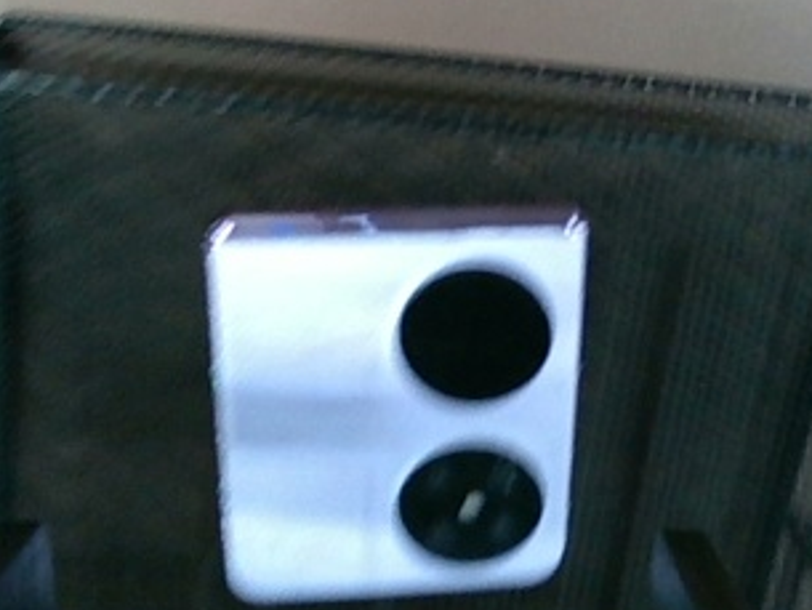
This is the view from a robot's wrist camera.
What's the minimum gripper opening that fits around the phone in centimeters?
The breadth of the phone is about 7.4 cm.
